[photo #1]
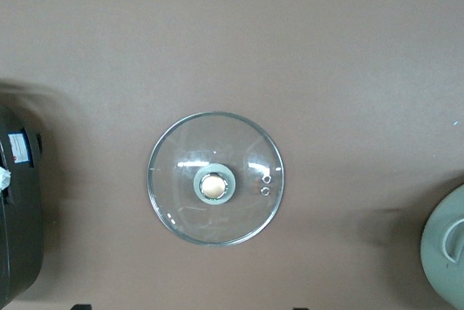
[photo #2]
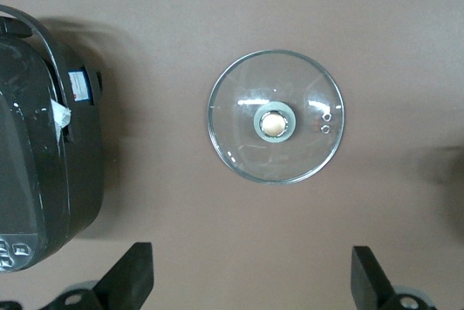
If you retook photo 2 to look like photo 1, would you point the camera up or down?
Up
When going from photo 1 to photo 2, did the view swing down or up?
Down
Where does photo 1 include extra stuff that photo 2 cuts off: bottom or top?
Top
